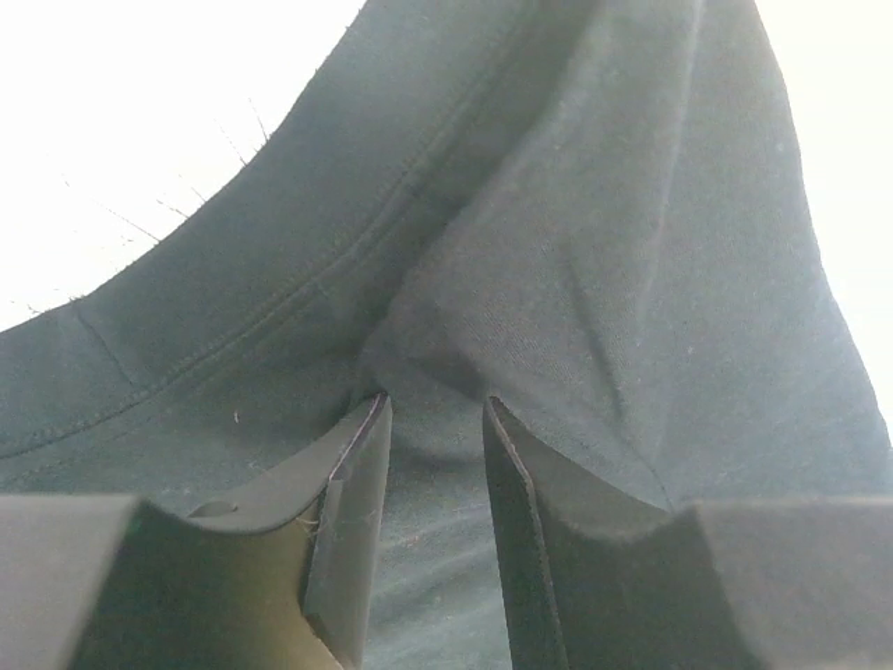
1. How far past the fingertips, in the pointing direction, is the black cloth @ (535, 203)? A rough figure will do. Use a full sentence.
Counting only the direction the gripper points, the black cloth @ (535, 203) is ahead of the jaw tips by 29 millimeters.
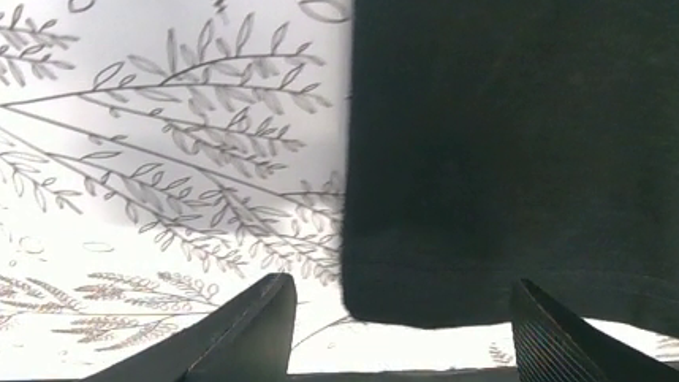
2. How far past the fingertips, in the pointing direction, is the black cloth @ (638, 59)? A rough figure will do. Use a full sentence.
Counting only the direction the gripper points, the black cloth @ (638, 59) is ahead of the jaw tips by 29 millimeters.
